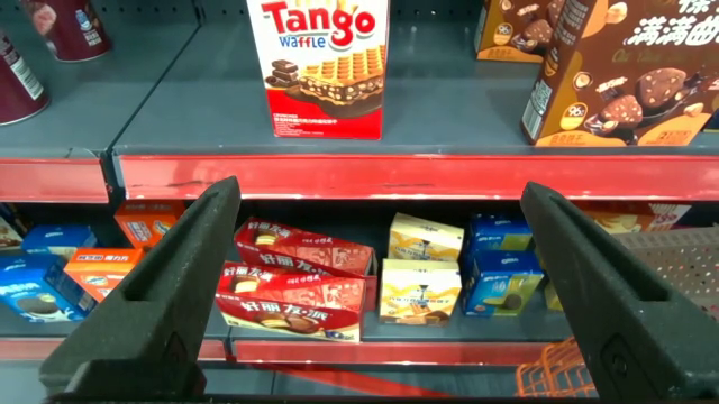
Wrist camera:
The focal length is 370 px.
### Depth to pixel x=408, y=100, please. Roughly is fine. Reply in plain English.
Somewhere near 411 mm.

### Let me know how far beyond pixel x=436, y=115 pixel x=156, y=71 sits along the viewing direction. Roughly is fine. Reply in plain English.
It's 67 mm farther away.

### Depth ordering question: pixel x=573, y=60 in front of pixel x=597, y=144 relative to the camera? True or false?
true

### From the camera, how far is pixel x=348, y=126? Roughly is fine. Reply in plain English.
That's 355 mm.

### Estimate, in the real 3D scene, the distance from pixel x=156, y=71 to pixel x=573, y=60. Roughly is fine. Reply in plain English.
approx 460 mm

